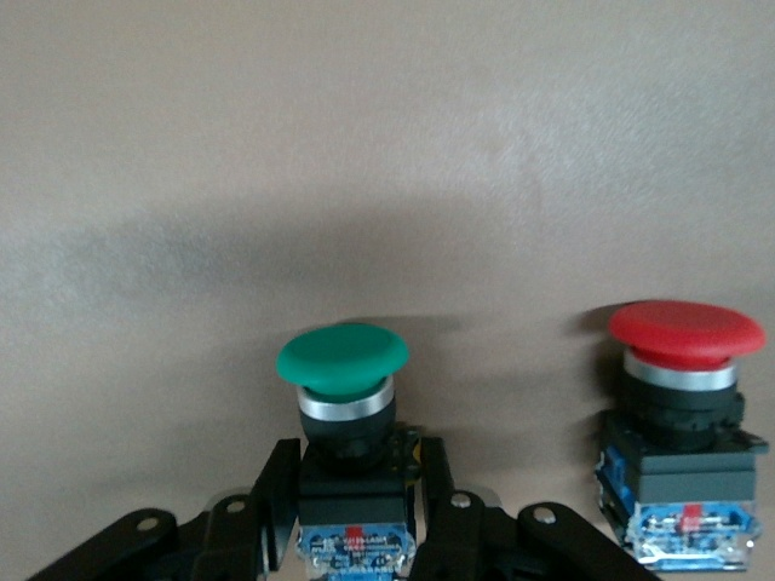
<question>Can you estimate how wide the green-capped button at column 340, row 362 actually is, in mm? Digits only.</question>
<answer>38</answer>
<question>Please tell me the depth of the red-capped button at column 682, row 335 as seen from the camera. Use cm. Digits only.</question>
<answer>13.1</answer>
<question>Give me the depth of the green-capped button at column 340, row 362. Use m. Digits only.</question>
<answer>0.133</answer>
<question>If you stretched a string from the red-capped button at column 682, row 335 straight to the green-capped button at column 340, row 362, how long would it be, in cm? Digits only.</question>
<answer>9.6</answer>
